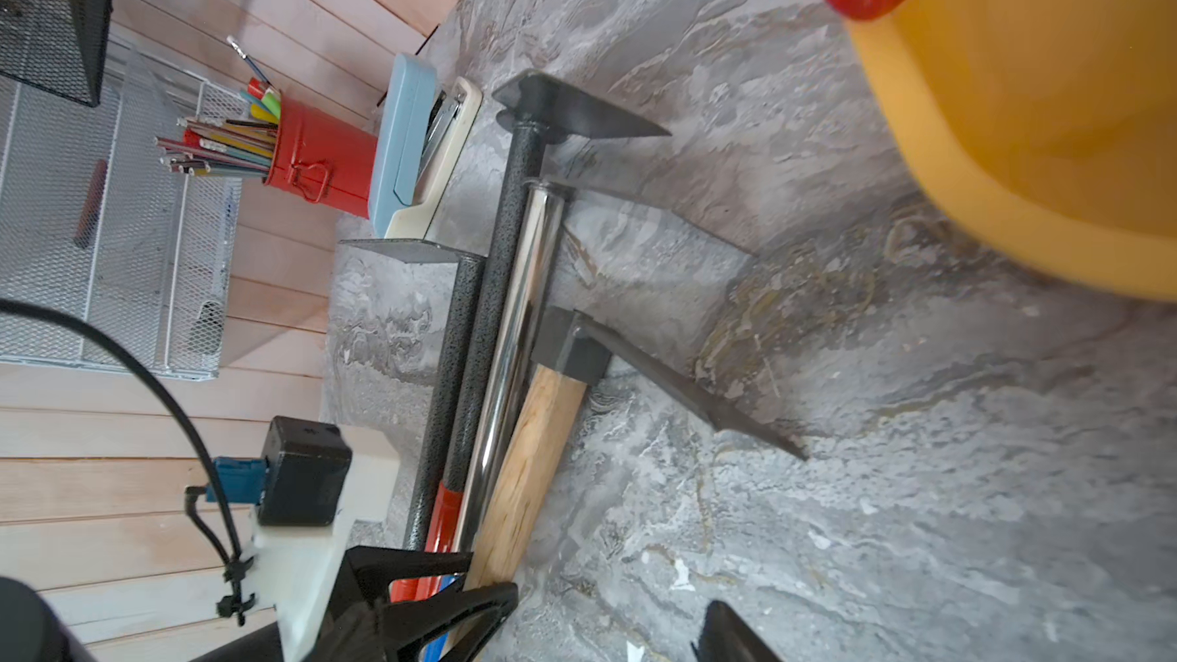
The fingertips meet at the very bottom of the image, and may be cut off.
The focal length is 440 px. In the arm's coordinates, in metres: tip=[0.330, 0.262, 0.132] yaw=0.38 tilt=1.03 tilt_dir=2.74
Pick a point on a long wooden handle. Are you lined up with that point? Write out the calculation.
Long wooden handle: at (546, 420)
Where the gripper would land if it went straight down: (774, 560)
Offset right in the image ≈ -0.088 m
Offset up in the image ≈ 0.054 m
Image right, in the arm's axes = (cos(yaw), sin(yaw)) = (cos(0.38), sin(0.38)) = (0.929, 0.371)
Image up, in the arm's axes = (-sin(yaw), cos(yaw)) = (-0.371, 0.929)
Move = offset right × image right + offset up × image up = -0.088 × (0.929, 0.371) + 0.054 × (-0.371, 0.929) = (-0.102, 0.018) m
New position = tip + move = (0.330, 0.262) + (-0.102, 0.018) = (0.228, 0.280) m
Distance to move = √((-0.102)² + 0.018²) = 0.104 m
Lined up (within 0.02 m)? 0.104 ≥ 0.02, so no
